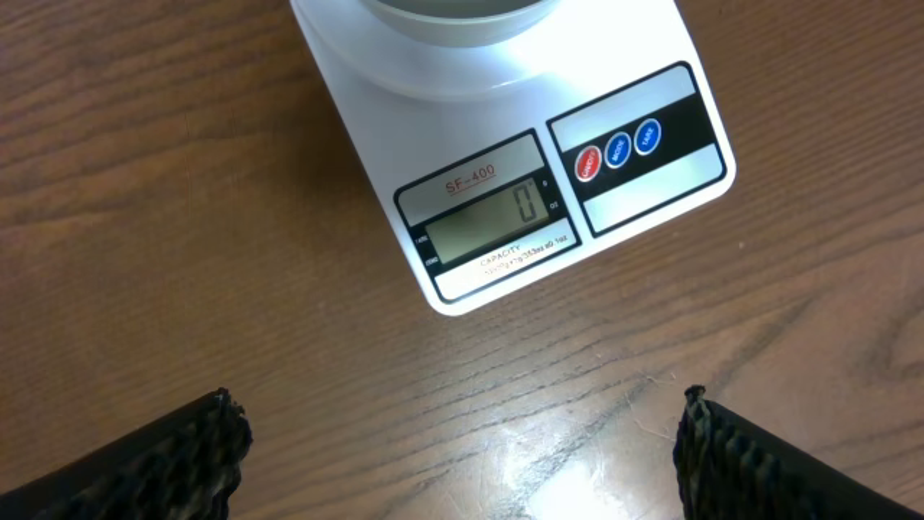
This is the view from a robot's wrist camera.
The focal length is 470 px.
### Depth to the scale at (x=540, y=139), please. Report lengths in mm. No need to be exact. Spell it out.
Two hundred three millimetres

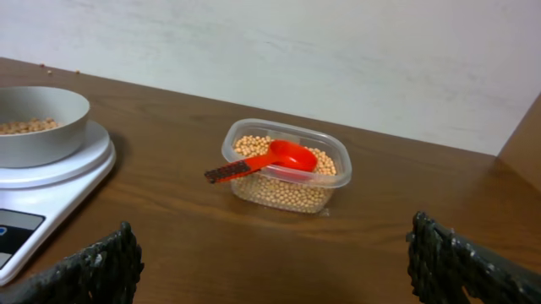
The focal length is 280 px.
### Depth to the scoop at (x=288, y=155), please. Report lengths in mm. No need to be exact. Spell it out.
Three hundred forty-eight millimetres

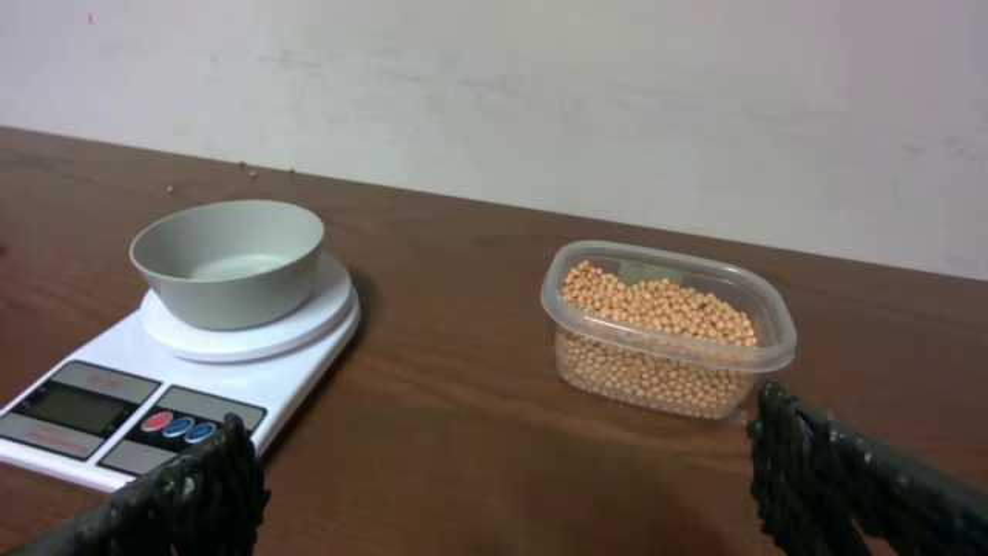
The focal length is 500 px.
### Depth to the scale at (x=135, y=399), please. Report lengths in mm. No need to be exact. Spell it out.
Two hundred ninety-three millimetres

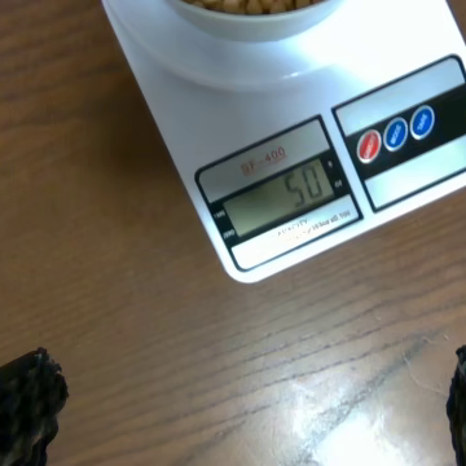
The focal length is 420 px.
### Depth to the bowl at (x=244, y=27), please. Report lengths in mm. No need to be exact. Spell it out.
One hundred fifty millimetres

